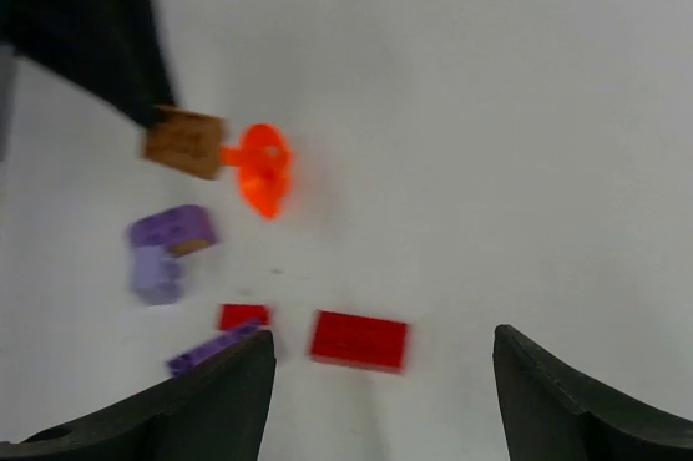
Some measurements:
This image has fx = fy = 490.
**Question:** Do you know how far the fingertips are from the red lego at pixel (362, 342) (metres)?
**Answer:** Around 0.176 m to the red lego at pixel (362, 342).

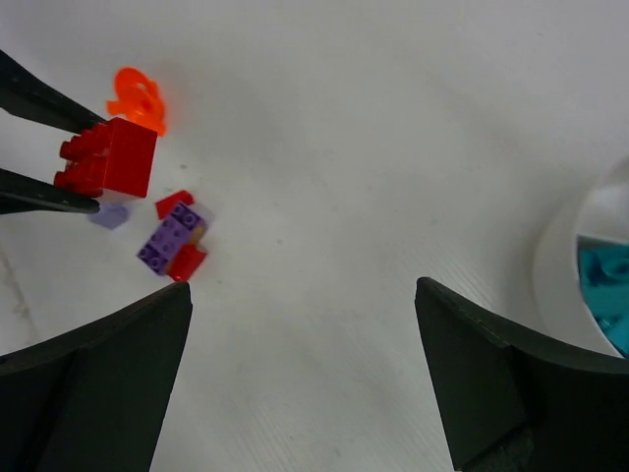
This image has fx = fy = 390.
**Question:** Do you know how far the fingertips are from the orange lego at pixel (139, 102) (metres)?
**Answer:** Around 0.335 m to the orange lego at pixel (139, 102).

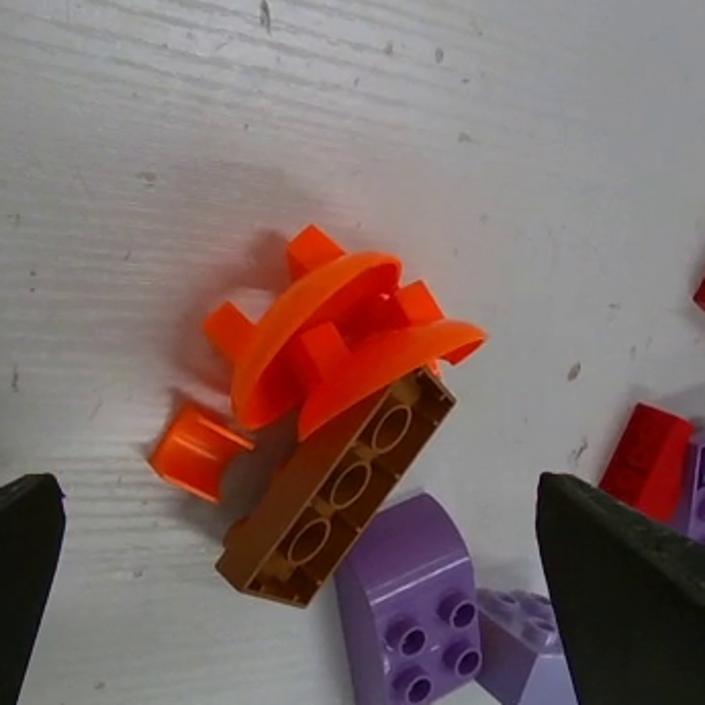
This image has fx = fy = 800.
**Question:** Do you know how far the fingertips are from the purple brick at pixel (407, 595) (metres)?
**Answer:** Around 0.066 m to the purple brick at pixel (407, 595).

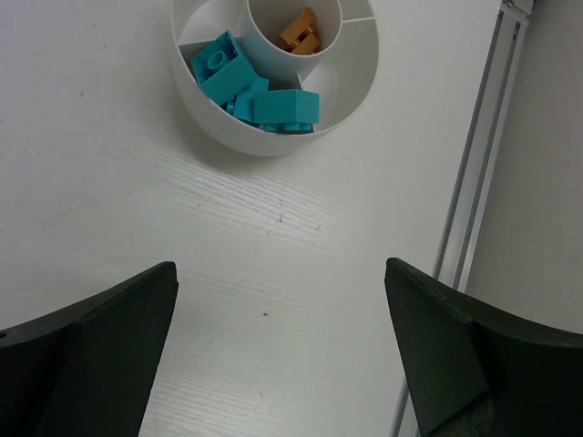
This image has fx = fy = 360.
**Question:** Do you know how far the fingertips are from the orange lego at pixel (301, 31) (metres)?
**Answer:** Around 0.182 m to the orange lego at pixel (301, 31).

